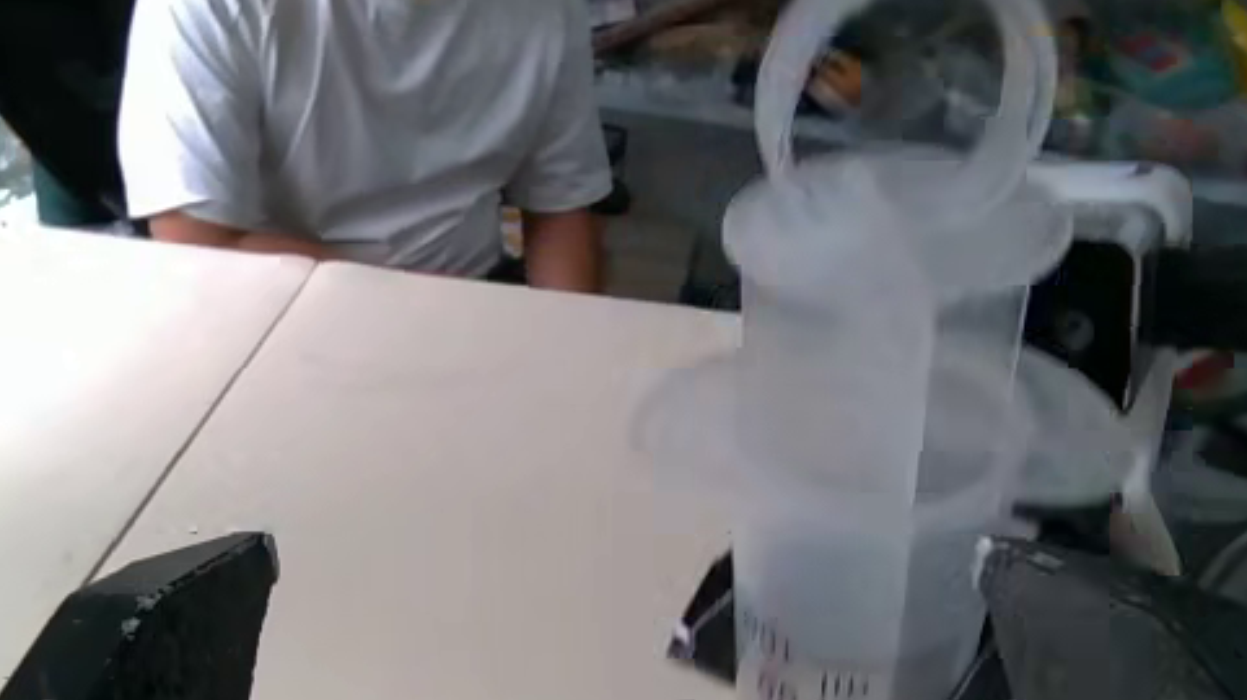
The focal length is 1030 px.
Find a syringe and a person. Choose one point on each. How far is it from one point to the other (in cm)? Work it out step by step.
Syringe: at (854, 649), depth: about 13.5 cm
Person: at (359, 53), depth: about 91.6 cm
Gap across the image: about 46.8 cm
Depth gap = 91.6 - 13.5 = 78.1 cm
Total distance = sqrt(gap across the image^2 + depth gap^2) = sqrt(46.8^2 + 78.1^2) = 91.0 cm
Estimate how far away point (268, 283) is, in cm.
66.4
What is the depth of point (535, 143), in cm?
107.1
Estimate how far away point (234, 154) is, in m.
0.900
